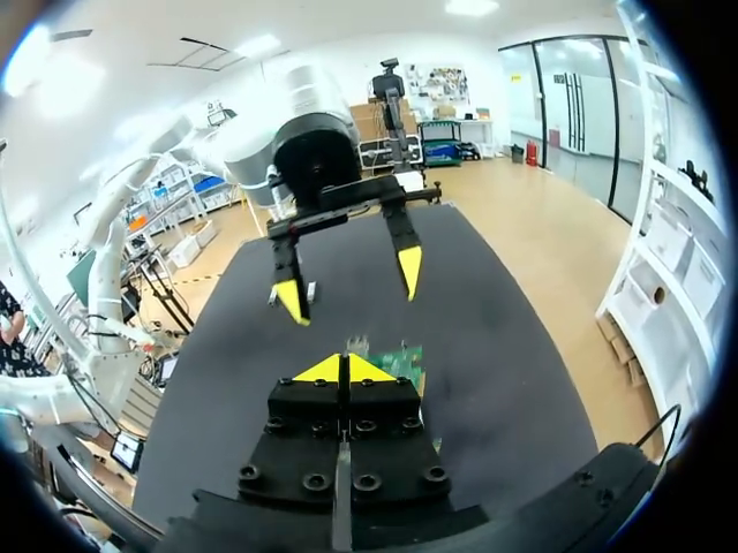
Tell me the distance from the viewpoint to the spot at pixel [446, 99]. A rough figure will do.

122 inches

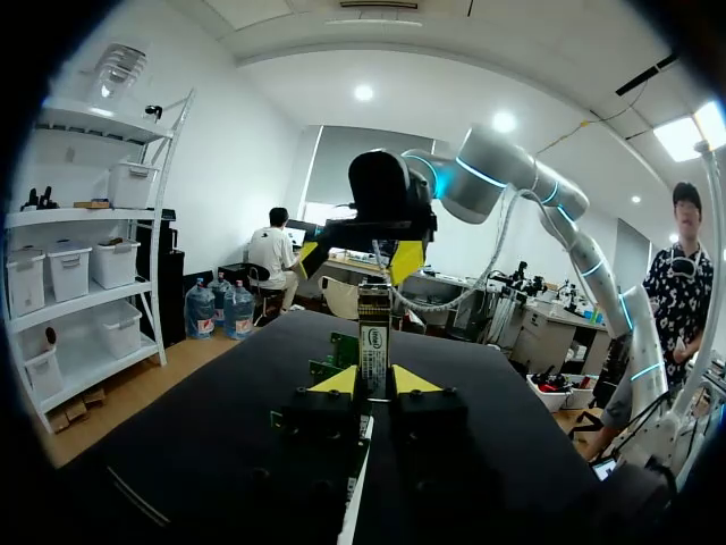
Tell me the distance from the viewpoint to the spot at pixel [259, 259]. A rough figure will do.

84 inches

